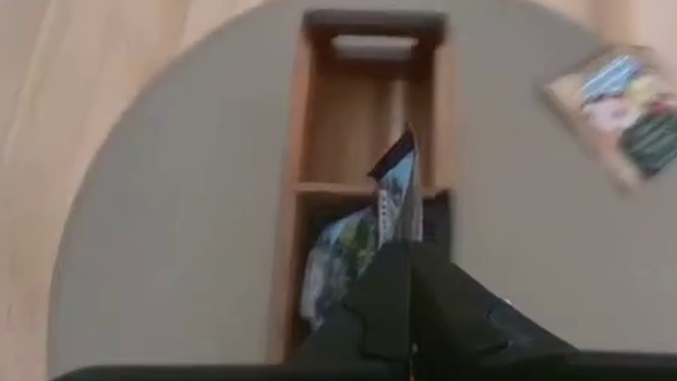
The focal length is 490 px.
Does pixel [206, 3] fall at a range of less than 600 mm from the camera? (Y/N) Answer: Y
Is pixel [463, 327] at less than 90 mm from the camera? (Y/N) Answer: Y
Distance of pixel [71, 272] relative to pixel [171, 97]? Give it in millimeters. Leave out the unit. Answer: 114
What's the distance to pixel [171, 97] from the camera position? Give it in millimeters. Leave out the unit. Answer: 298
